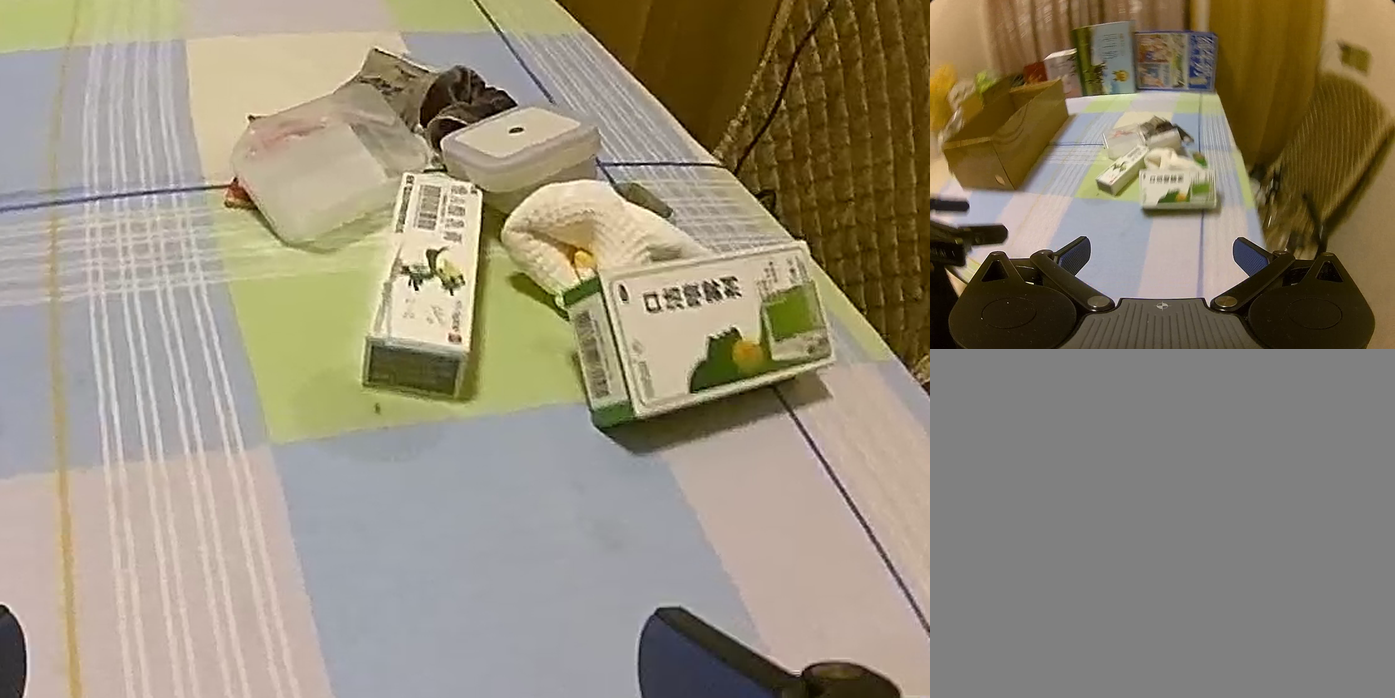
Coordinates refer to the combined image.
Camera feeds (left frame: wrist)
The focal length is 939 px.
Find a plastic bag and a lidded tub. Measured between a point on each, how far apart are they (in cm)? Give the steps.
Plastic bag: pixel (313, 172), depth: about 45.6 cm
Lidded tub: pixel (520, 142), depth: about 42.8 cm
Gap in the image plane: about 9.9 cm
Depth gap = 45.6 - 42.8 = 2.8 cm
Straight-line distance = sqrt(gap in the image plane^2 + depth gap^2) = sqrt(9.9^2 + 2.8^2) = 10.3 cm
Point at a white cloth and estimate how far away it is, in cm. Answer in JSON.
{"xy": [590, 234], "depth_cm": 39.7}
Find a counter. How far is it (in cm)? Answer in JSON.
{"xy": [158, 493], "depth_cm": 32.4}
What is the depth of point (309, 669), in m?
0.279
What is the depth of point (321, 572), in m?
0.307
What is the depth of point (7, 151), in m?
0.475
